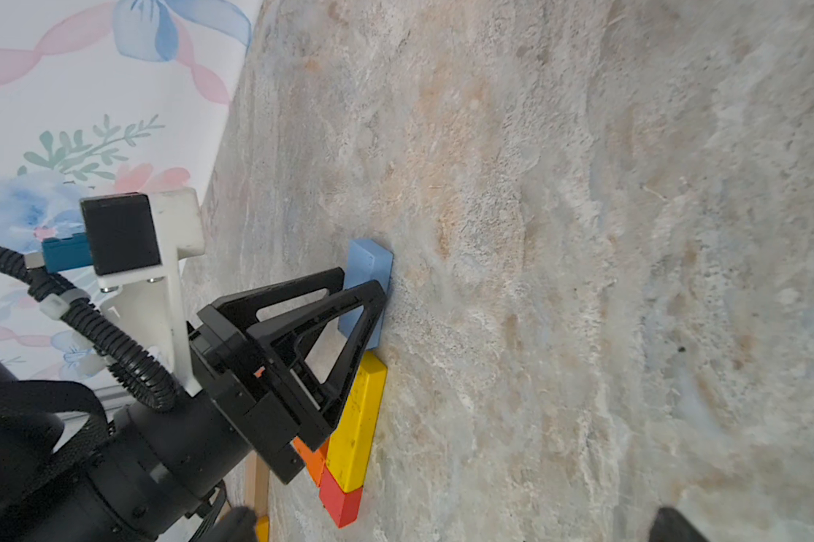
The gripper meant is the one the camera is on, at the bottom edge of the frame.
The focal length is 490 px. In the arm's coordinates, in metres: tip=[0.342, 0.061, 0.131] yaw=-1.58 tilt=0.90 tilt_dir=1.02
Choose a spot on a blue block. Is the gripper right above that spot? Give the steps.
Blue block: at (369, 257)
Spot straight below the gripper: (706, 398)
Gap right in the image ≈ -0.193 m
Gap up in the image ≈ 0.040 m
Image right, in the arm's axes = (cos(yaw), sin(yaw)) = (cos(-1.58), sin(-1.58)) = (-0.009, -1.000)
Image up, in the arm's axes = (-sin(yaw), cos(yaw)) = (1.000, -0.009)
Move = gap right · image right + gap up · image up = -0.193 · (-0.009, -1.000) + 0.040 · (1.000, -0.009) = (0.042, 0.193) m
New position = tip + move = (0.342, 0.061) + (0.042, 0.193) = (0.384, 0.254) m
Distance to move = √(0.042² + 0.193²) = 0.198 m
Lined up (within 0.02 m)? 0.198 ≥ 0.02, so no
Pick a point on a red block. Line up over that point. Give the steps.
Red block: at (339, 503)
Spot straight below the gripper: (706, 398)
Gap right in the image ≈ -0.234 m
Gap up in the image ≈ -0.122 m
Image right, in the arm's axes = (cos(yaw), sin(yaw)) = (cos(-1.58), sin(-1.58)) = (-0.009, -1.000)
Image up, in the arm's axes = (-sin(yaw), cos(yaw)) = (1.000, -0.009)
Move = gap right · image right + gap up · image up = -0.234 · (-0.009, -1.000) + (-0.122) · (1.000, -0.009) = (-0.120, 0.235) m
New position = tip + move = (0.342, 0.061) + (-0.120, 0.235) = (0.222, 0.296) m
Distance to move = √((-0.120)² + 0.235²) = 0.264 m
Lined up before moving (within 0.02 m)? 0.264 ≥ 0.02, so no
